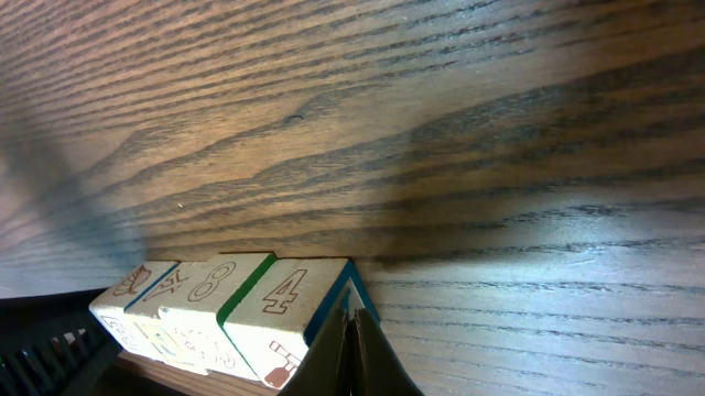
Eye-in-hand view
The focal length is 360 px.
Q: Say which is nearer to the lens: the point at (105, 174) or the point at (566, 317).
A: The point at (566, 317).
Q: Camera distance of the point at (217, 363)?
A: Around 12.1 cm.
Q: So how far away from us is the point at (237, 332) in this picture?
A: Around 10.2 cm.
